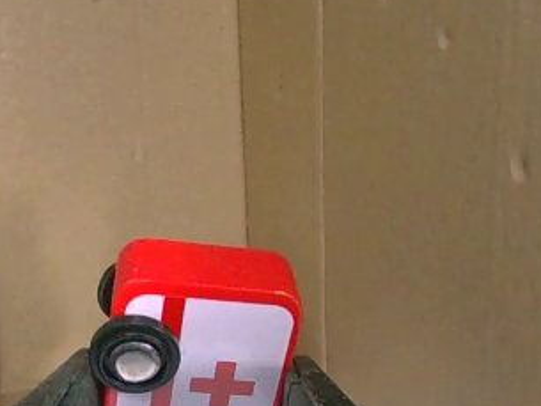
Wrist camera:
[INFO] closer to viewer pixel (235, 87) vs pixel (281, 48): pixel (281, 48)
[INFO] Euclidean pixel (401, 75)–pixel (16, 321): 148 mm
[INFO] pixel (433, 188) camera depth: 147 mm
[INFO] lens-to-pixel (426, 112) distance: 147 mm
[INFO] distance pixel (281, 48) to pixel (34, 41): 76 mm
